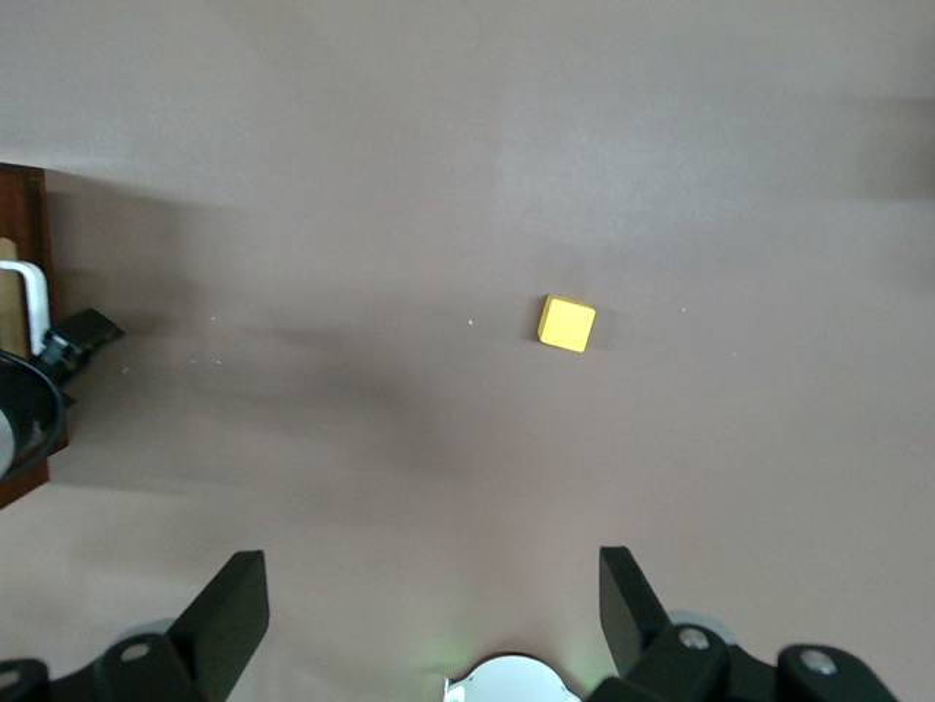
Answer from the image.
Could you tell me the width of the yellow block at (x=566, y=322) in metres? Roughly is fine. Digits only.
0.05
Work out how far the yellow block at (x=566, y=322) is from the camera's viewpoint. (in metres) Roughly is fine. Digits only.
0.62
